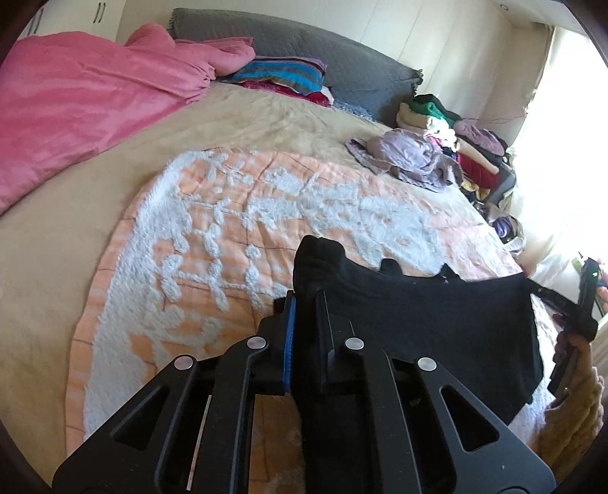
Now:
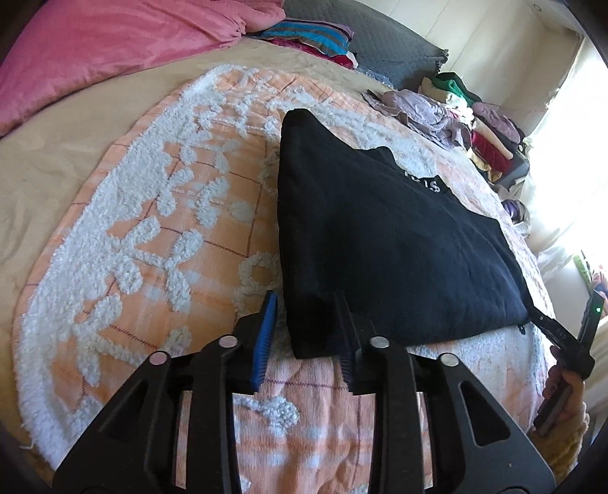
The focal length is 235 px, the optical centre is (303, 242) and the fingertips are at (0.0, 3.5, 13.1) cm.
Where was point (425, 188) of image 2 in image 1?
[436, 283]
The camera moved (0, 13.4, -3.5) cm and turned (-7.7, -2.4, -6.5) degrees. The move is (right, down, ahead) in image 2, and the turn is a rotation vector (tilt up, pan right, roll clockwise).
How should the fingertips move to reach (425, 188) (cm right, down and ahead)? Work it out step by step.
Match in image 1: (436, 283)
Lens distortion: too large to triangulate
Estimated depth ≈ 29.3 cm
Right of the camera ≈ 17.2 cm
Down from the camera ≈ -7.6 cm
Offset = (right, down, depth) - fingertips = (17.2, -7.6, 29.3) - (0.0, 3.5, 13.1) = (17.2, -11.1, 16.2) cm
If I closed now, would that point be between the fingertips? no
